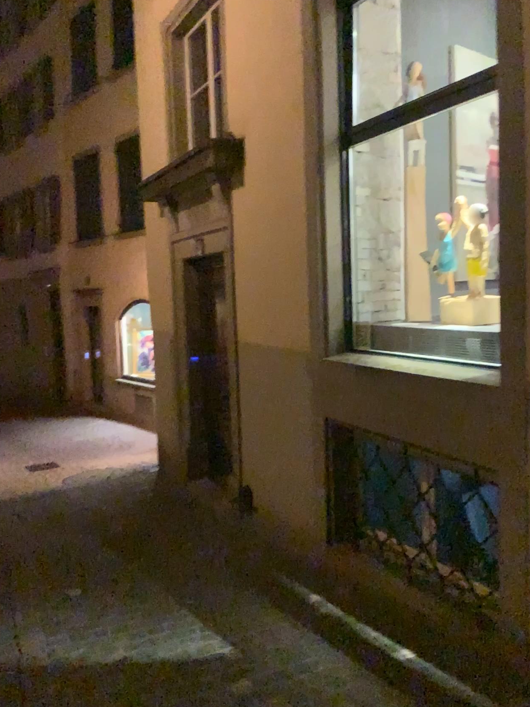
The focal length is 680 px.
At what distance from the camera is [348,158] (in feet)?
14.2

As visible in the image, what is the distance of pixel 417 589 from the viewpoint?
12.3ft

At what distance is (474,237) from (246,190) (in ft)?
6.00

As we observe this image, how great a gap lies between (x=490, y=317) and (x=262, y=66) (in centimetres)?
232

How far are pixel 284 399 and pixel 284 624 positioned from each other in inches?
65.8

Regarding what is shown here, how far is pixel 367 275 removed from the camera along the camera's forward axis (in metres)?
4.67

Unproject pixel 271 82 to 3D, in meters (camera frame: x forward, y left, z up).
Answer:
(4.52, -0.05, 1.84)

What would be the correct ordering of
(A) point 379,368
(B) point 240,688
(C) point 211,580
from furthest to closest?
1. (C) point 211,580
2. (A) point 379,368
3. (B) point 240,688

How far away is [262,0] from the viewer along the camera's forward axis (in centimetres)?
447

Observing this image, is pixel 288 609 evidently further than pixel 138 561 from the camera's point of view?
No

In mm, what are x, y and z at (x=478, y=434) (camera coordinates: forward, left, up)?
(3082, -970, -368)

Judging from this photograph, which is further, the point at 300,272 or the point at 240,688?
the point at 300,272

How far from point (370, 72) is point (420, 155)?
0.67 m

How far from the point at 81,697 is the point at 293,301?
267cm

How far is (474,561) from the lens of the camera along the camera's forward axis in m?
3.53

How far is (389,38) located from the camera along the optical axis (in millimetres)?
4512

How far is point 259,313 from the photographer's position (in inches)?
196

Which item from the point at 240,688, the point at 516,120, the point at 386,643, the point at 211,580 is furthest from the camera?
the point at 211,580

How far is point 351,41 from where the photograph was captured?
4158 millimetres

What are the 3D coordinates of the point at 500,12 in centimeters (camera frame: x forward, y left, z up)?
(274, -97, 141)

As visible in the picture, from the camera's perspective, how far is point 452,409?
3.24 metres

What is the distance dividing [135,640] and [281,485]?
176 centimetres

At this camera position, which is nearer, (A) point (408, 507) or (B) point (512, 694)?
(B) point (512, 694)
